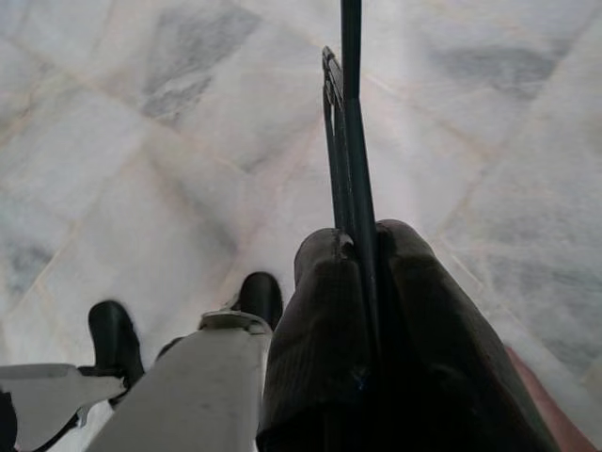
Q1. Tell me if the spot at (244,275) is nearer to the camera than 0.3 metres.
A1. no

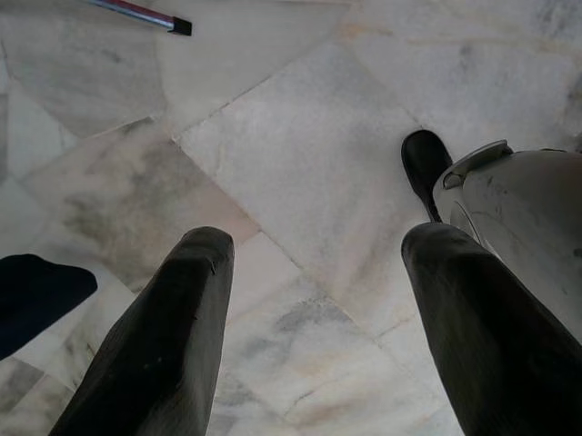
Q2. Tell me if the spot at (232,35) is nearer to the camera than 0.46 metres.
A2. no

